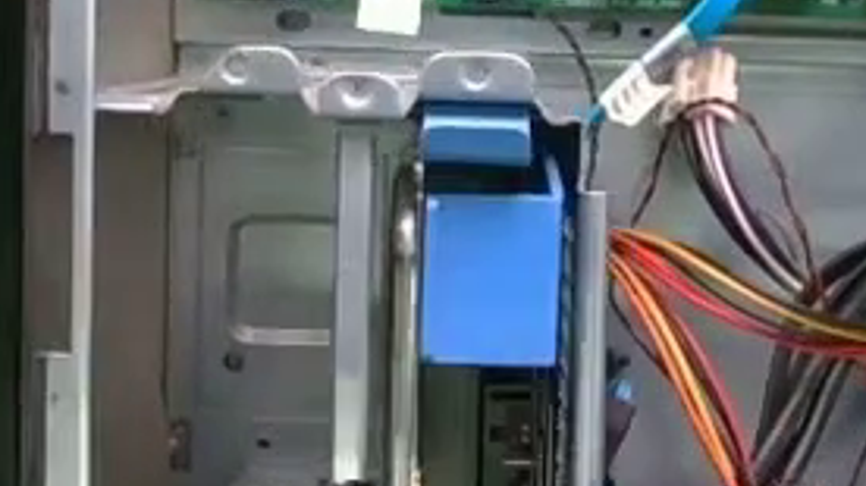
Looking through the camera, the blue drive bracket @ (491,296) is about 19.2 centimetres away.
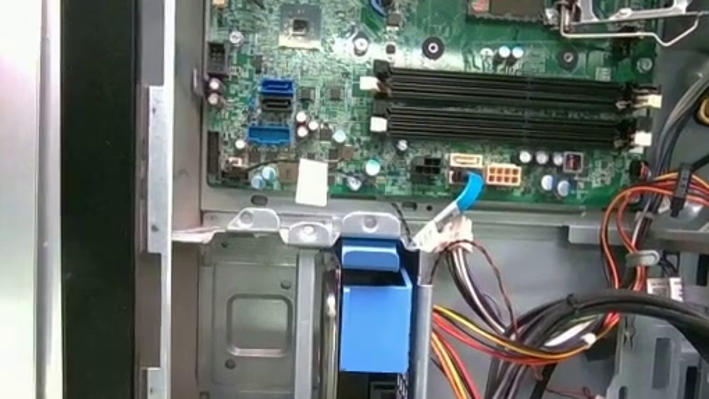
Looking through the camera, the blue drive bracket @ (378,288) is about 16.5 centimetres away.
